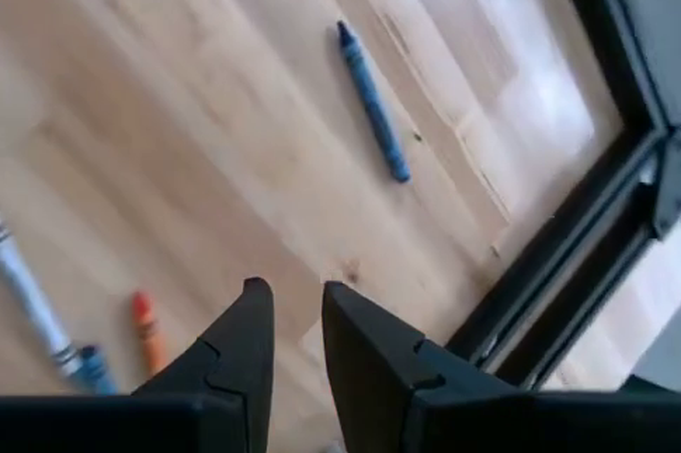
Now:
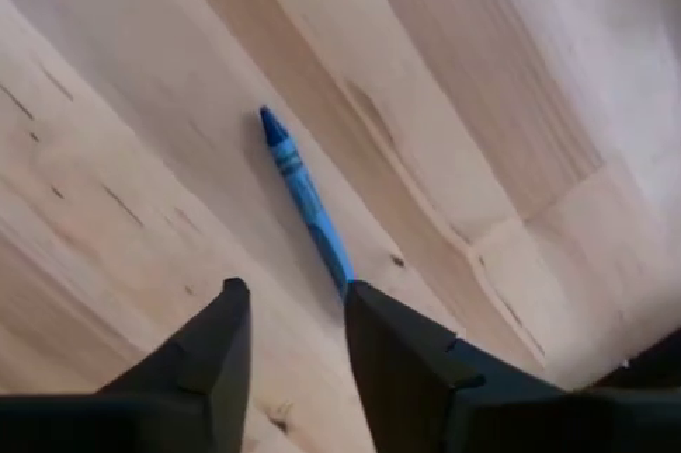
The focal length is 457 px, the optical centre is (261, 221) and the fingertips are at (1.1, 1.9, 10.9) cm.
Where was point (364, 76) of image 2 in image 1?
[391, 3]
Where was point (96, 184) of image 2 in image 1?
[233, 73]
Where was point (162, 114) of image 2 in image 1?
[277, 23]
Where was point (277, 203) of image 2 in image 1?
[344, 89]
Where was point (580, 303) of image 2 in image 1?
[521, 170]
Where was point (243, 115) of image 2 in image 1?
[326, 25]
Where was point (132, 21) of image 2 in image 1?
out of view
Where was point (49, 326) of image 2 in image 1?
[194, 194]
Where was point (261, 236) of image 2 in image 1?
[336, 114]
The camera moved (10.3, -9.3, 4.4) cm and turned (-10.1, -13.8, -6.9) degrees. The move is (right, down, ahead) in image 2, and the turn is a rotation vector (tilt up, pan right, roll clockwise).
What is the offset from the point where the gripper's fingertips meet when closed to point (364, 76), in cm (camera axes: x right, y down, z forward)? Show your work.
Same point in image 1: (391, 3)
Lens distortion: small
Without the rotation = (391, 3) rotated by (10.1, 13.8, 6.9) degrees = (585, -113)
Disparity in x = 585 - 364 = 221 px
Pixels from centre = 585 - 261 = 324 px
Depth = (focal length × move right - pixels from centre × move ahead) / disparity = (457 × 10.3 - 324 × 4.4) / 221 = (4707.1 - 1425.6) / 221 = 3281.5 / 221 = 14.8 cm
Right of the camera = (x - centre x) × depth / focal length = (364 - 261) × 14.8 / 457 = 3.3 cm
Down from the camera = (y - centre y) × depth / focal length = (76 - 221) × 14.8 / 457 = -4.7 cm
Offset = (right, down, depth) - fingertips = (3.3, -4.7, 14.8) - (1.1, 1.9, 10.9) = (2.2, -6.6, 3.9) cm
Between the fingers? no
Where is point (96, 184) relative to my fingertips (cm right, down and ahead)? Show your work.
Same point in image 1: (233, 73)
Lens distortion: small
Without the rotation = (233, 73) rotated by (10.1, 13.8, 6.9) degrees = (371, -22)
Disparity in x = 371 - 96 = 275 px
Pixels from centre = 371 - 261 = 110 px
Depth = (focal length × move right - pixels from centre × move ahead) / disparity = (457 × 10.3 - 110 × 4.4) / 275 = (4707.1 - 484) / 275 = 4223.1 / 275 = 15.4 cm
Right of the camera = (x - centre x) × depth / focal length = (96 - 261) × 15.4 / 457 = -5.6 cm
Down from the camera = (y - centre y) × depth / focal length = (184 - 221) × 15.4 / 457 = -1.2 cm
Offset = (right, down, depth) - fingertips = (-5.6, -1.2, 15.4) - (1.1, 1.9, 10.9) = (-6.7, -3.1, 4.5) cm
Between the fingers? no
